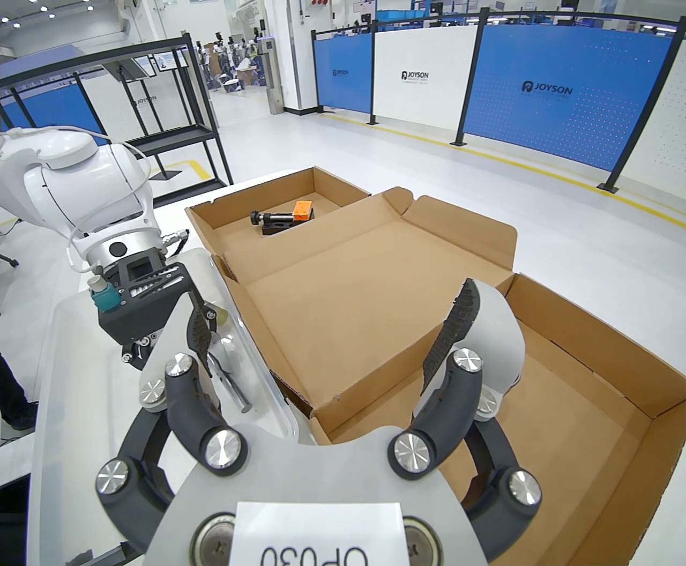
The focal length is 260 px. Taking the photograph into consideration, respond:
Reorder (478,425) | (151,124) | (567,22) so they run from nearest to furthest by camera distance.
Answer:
1. (478,425)
2. (567,22)
3. (151,124)

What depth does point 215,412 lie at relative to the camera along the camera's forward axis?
71 millimetres

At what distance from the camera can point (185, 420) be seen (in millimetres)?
66

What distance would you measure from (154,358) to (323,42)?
5056 mm

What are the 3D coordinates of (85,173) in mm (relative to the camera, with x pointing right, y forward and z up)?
(-227, 237, 99)

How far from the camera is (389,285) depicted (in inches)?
13.33

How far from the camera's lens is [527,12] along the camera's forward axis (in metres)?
1.937

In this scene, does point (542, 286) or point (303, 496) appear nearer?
point (303, 496)

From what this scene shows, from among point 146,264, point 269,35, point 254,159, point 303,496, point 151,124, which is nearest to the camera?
point 303,496

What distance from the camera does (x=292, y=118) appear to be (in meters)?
4.242

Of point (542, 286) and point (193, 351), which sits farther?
point (542, 286)

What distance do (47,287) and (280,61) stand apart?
15.060 feet

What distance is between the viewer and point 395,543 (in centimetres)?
4.5

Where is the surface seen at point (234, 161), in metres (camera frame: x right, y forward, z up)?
(-1.074, 2.993, 1.340)

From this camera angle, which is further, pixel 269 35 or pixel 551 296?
pixel 269 35

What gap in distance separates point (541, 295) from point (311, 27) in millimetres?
5316

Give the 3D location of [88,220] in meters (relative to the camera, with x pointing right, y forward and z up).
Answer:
(-0.231, 0.248, 0.057)

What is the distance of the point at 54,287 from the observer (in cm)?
166.5

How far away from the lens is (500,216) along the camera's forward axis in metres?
1.751

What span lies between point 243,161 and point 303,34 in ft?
8.793

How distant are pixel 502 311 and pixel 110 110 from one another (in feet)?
16.233

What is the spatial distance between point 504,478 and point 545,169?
3.080 meters

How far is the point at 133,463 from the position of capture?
0.211 feet
